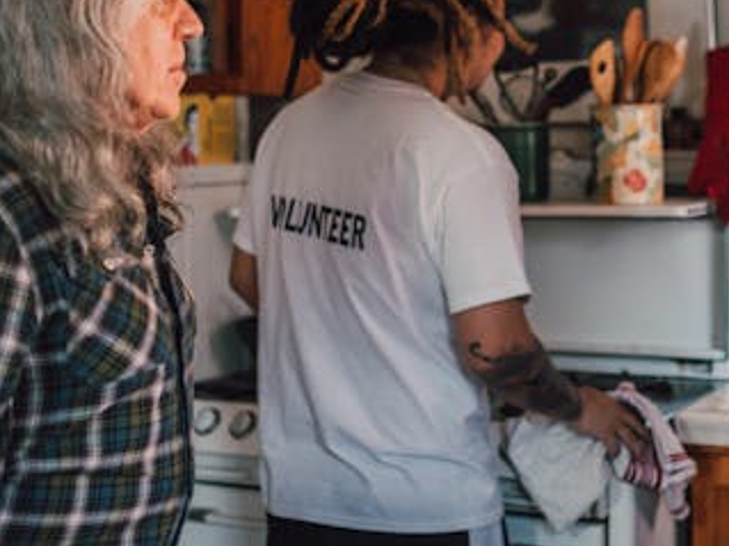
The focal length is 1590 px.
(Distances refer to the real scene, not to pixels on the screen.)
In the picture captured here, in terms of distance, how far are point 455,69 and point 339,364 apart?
0.45 metres

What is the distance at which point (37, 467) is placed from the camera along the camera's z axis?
1.42 metres

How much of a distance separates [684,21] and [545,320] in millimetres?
691

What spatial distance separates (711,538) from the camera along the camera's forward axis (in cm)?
274

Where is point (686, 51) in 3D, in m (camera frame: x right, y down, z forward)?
(0.66, -0.46, 3.23)

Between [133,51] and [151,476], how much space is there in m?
0.39

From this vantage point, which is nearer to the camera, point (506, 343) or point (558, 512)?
point (506, 343)

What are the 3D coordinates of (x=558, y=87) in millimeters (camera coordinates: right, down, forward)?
(394, -376, 3199)

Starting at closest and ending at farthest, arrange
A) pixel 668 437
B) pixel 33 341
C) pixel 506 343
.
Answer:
1. pixel 33 341
2. pixel 506 343
3. pixel 668 437

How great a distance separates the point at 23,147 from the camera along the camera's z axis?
1.39 m

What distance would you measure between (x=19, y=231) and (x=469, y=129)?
3.15 ft

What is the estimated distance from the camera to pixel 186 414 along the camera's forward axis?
1.58m

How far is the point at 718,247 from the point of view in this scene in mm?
2954

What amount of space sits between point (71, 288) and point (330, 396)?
0.91 metres

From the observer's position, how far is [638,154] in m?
2.97

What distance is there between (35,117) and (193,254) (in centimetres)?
177

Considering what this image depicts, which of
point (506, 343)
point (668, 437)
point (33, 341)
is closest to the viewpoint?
point (33, 341)

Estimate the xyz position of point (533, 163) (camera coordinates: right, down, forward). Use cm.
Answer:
(33, -22, 311)

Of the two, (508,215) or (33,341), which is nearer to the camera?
(33,341)

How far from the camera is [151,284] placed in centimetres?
151

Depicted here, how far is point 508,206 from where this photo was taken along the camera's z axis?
220cm

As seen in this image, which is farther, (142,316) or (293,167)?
(293,167)

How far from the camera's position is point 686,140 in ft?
10.5
